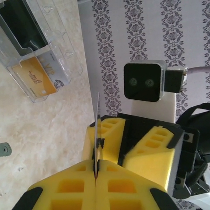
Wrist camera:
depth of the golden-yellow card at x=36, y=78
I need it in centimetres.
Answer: 34.7 centimetres
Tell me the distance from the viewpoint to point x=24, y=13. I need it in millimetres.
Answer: 280 millimetres
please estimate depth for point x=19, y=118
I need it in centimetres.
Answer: 33.4 centimetres
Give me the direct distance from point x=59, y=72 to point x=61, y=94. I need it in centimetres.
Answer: 14.3 centimetres
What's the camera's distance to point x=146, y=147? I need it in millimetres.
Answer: 126 millimetres
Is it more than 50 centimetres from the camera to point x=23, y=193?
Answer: No
